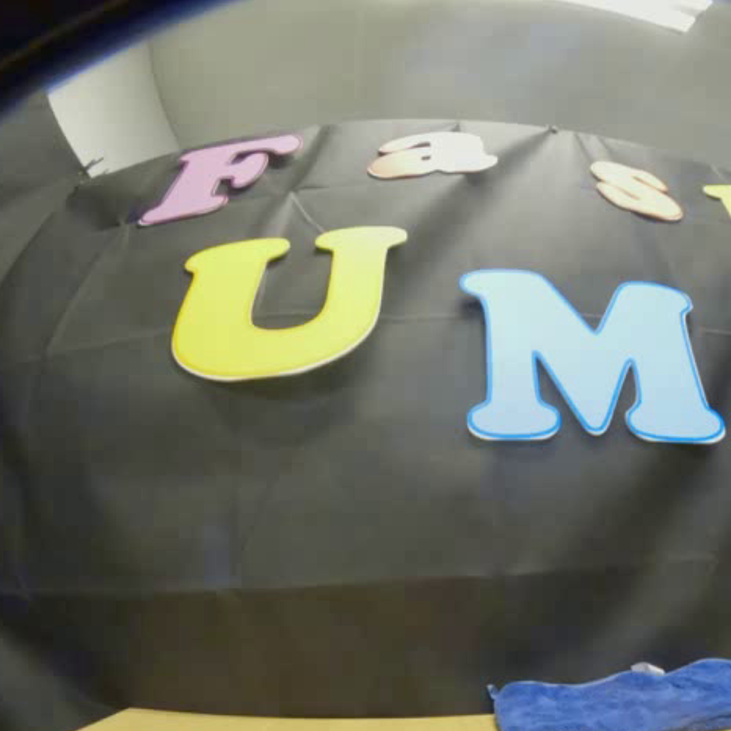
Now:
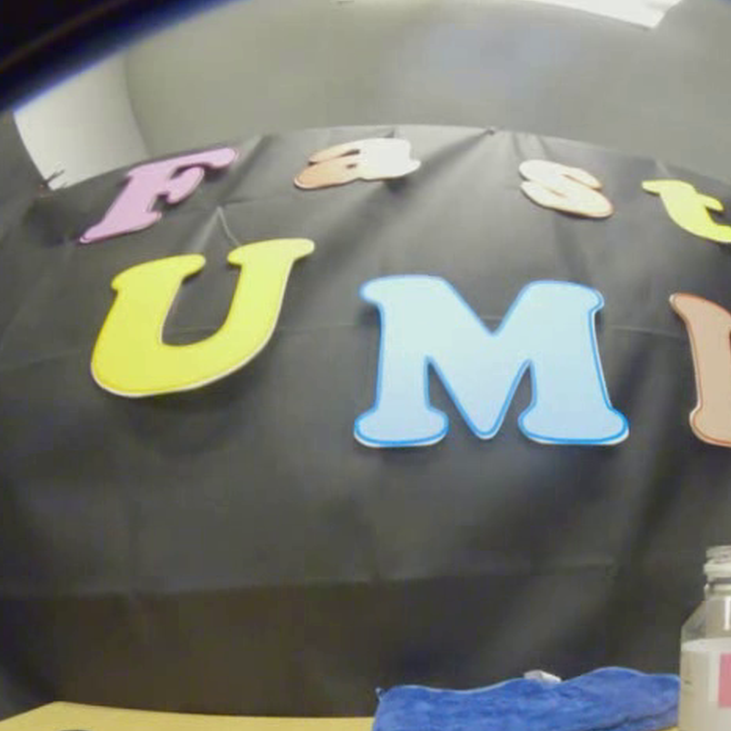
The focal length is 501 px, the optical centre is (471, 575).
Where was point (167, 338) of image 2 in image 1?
[258, 321]
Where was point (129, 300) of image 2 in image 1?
[208, 282]
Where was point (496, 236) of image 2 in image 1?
[581, 234]
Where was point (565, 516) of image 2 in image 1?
[670, 513]
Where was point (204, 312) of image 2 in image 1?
[297, 297]
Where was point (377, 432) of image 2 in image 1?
[490, 425]
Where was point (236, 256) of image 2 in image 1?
[324, 241]
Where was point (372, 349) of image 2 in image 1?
[478, 341]
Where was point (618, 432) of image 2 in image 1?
[716, 431]
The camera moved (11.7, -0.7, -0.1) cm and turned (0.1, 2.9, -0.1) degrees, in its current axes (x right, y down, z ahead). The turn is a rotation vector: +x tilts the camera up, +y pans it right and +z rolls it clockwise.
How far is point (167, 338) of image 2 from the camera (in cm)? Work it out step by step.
Same point in image 1: (258, 321)
Lens distortion: too large to triangulate
Depth ≈ 56.4 cm
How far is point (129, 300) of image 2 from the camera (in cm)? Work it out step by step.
Same point in image 1: (208, 282)
Lens distortion: too large to triangulate
Depth ≈ 54.0 cm
